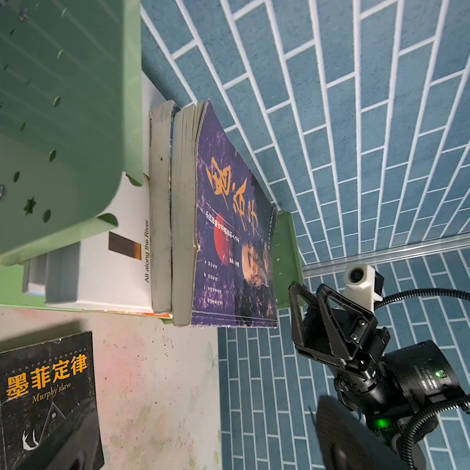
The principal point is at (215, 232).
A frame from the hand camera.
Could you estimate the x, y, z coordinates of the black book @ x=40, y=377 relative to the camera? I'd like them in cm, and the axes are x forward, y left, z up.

(38.3, 24.1, -16.3)

